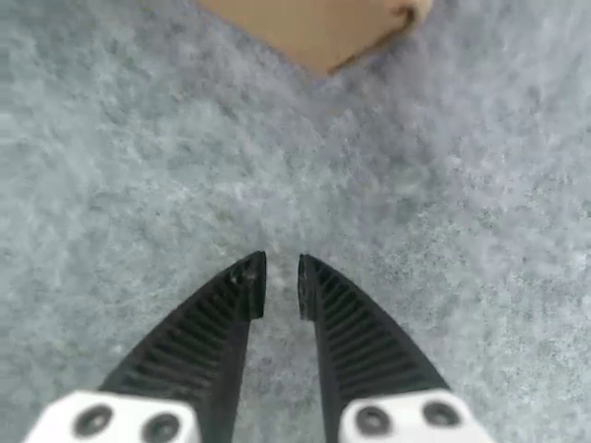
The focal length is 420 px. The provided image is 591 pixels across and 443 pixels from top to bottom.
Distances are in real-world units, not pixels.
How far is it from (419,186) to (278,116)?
5.8 cm

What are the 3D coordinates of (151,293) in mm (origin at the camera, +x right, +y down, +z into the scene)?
(-45, 21, 124)

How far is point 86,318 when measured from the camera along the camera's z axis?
4.68 inches

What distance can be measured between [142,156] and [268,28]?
0.052 meters

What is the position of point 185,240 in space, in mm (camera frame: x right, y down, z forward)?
(-36, 6, 127)

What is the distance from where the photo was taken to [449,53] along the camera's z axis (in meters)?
0.155

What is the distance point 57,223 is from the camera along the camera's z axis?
11.5 centimetres

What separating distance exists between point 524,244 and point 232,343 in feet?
0.430

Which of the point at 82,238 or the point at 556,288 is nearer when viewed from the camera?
the point at 82,238

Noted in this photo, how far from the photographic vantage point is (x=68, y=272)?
11.7cm

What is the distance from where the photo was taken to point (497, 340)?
17.0cm

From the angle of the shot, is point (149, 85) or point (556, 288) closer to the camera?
point (149, 85)

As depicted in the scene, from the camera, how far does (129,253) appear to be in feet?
0.399

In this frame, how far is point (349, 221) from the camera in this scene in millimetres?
145

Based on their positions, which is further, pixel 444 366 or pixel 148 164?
pixel 444 366

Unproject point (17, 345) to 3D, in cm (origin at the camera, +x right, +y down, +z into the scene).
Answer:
(-7.8, 3.4, 11.3)

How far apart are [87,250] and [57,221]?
0.011 metres

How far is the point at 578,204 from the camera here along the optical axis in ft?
0.594

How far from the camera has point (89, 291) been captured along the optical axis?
119 mm

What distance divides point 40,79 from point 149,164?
35 mm

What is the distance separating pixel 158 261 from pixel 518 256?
13.9cm
